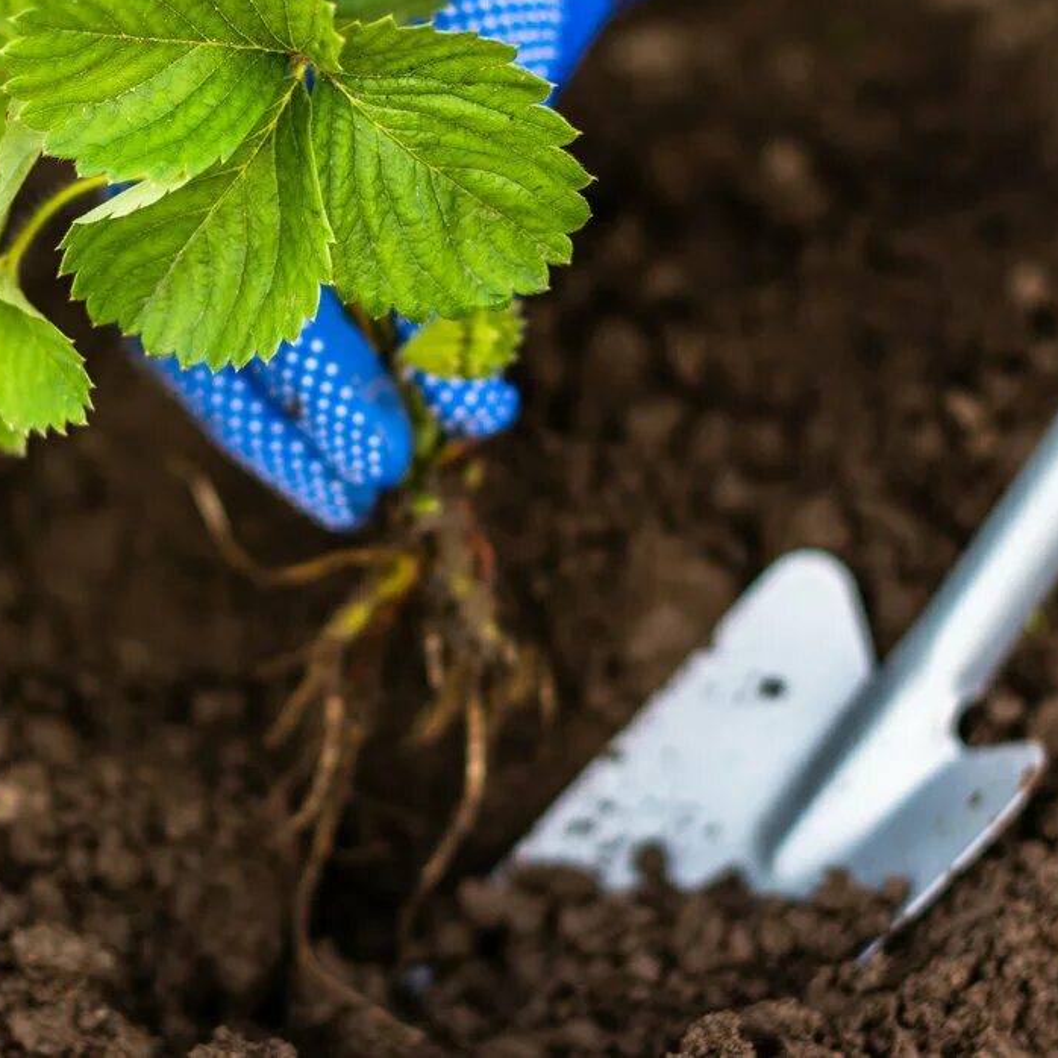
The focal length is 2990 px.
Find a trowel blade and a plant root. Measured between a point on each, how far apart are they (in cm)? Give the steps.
Trowel blade: pixel (719, 737), depth ≈ 74.9 cm
Plant root: pixel (353, 687), depth ≈ 74.7 cm
Difference in the image plane ≈ 9.2 cm
Depth difference = 74.9 - 74.7 = 0.2 cm
Total distance = √(difference in the image plane² + depth difference²) = √(9.2² + 0.2²) = 9.2 cm
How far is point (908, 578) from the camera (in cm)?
77.9
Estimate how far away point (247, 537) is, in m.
0.81
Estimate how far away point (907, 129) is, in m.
0.91
